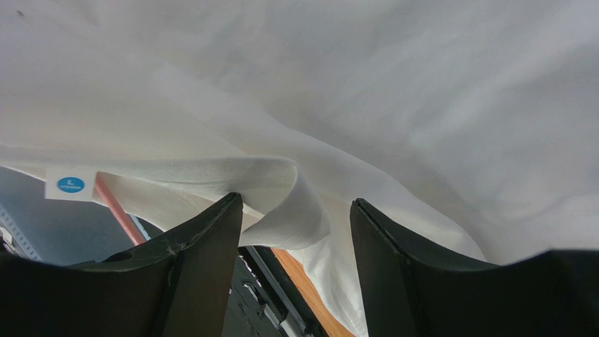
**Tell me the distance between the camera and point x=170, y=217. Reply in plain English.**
Close to 0.162 m.

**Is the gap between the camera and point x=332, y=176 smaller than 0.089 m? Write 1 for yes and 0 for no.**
0

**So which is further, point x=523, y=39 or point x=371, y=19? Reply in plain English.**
I'd go with point x=371, y=19.

